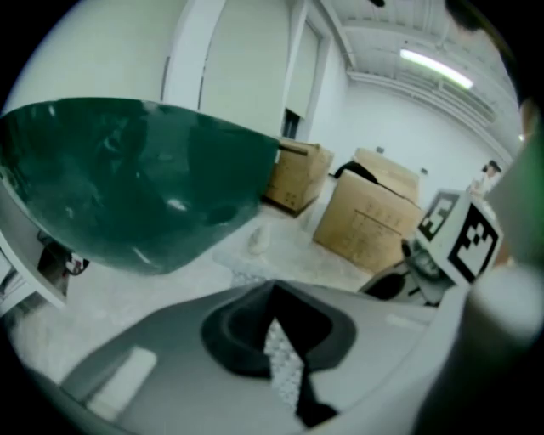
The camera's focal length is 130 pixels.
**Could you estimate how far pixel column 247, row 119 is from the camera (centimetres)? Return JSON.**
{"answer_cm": 105.2}

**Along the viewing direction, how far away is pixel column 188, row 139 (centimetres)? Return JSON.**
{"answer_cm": 23.7}

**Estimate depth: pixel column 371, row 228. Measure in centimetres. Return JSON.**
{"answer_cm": 54.4}

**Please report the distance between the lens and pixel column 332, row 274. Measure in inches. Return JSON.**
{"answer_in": 23.2}

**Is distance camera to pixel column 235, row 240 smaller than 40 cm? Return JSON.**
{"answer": false}

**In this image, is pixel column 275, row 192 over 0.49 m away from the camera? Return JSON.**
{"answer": true}

